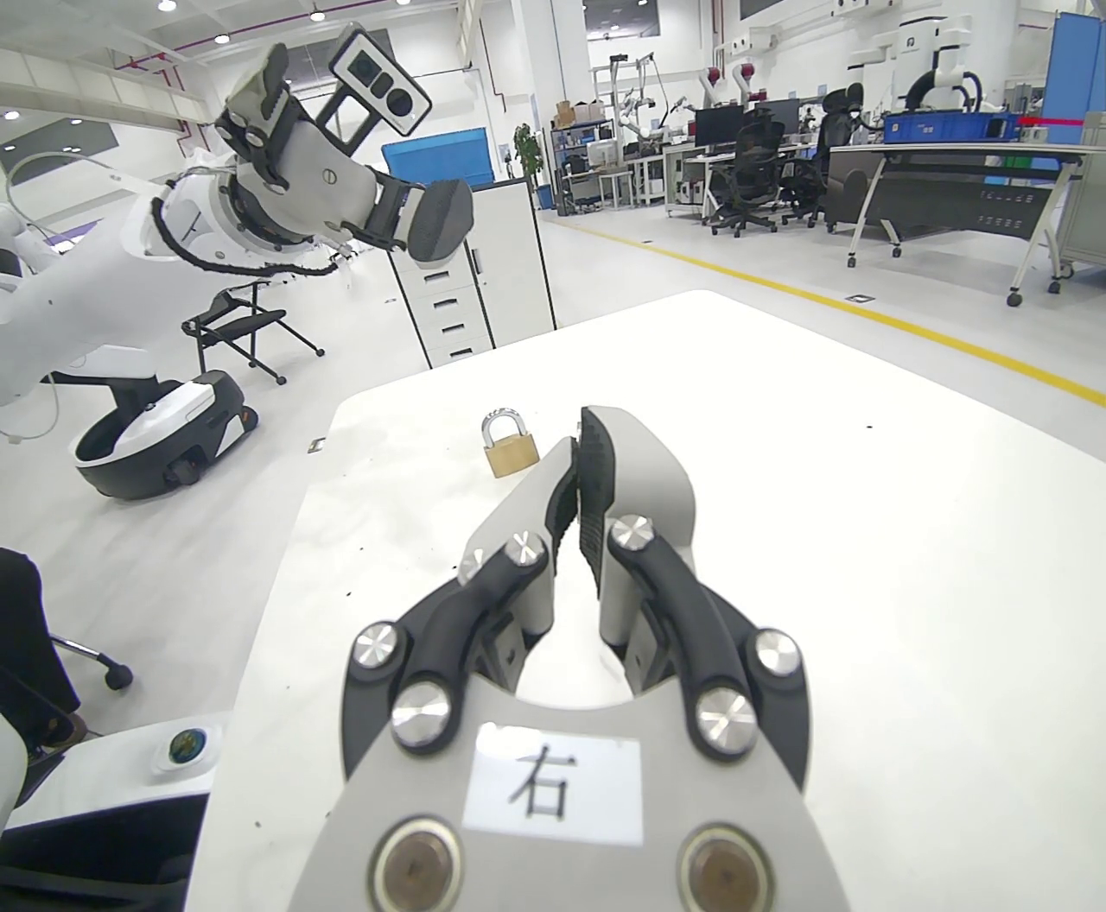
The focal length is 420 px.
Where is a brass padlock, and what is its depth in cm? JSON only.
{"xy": [512, 454], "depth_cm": 37.5}
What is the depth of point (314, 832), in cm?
18.5
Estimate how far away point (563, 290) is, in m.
3.547
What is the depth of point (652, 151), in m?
5.317
